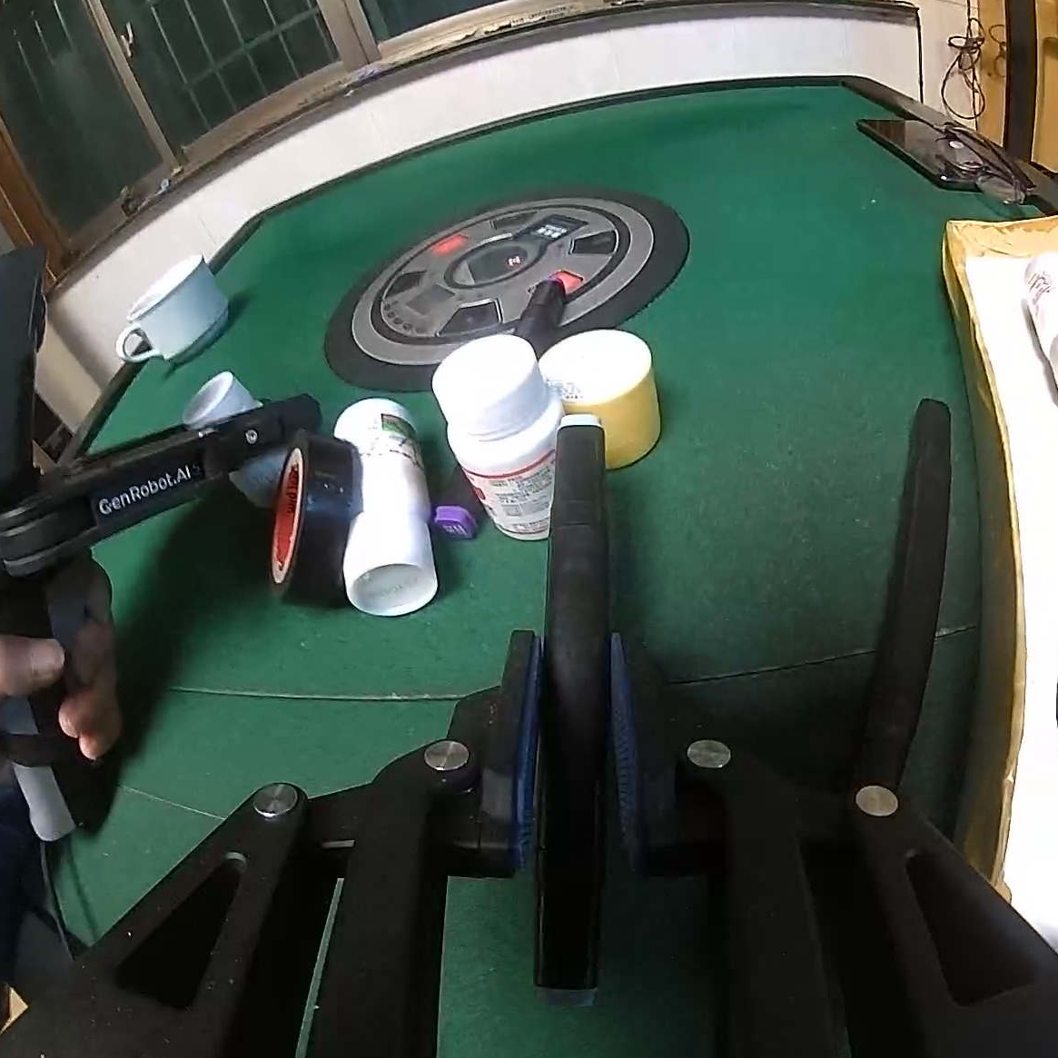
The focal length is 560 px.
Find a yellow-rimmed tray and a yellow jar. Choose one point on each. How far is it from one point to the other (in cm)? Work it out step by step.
Yellow-rimmed tray: at (980, 401), depth ≈ 14.5 cm
Yellow jar: at (608, 394), depth ≈ 16.9 cm
Difference in the image plane ≈ 12.3 cm
Depth difference = 16.9 − 14.5 = 2.4 cm
Total distance = √(difference in the image plane² + depth difference²) = √(12.3² + 2.4²) = 12.5 cm
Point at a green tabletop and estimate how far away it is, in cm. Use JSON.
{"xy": [790, 276], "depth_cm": 24.4}
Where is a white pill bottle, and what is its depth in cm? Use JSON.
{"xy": [503, 438], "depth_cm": 15.1}
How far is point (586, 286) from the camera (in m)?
0.27
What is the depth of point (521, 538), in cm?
18.3
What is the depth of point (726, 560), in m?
0.16
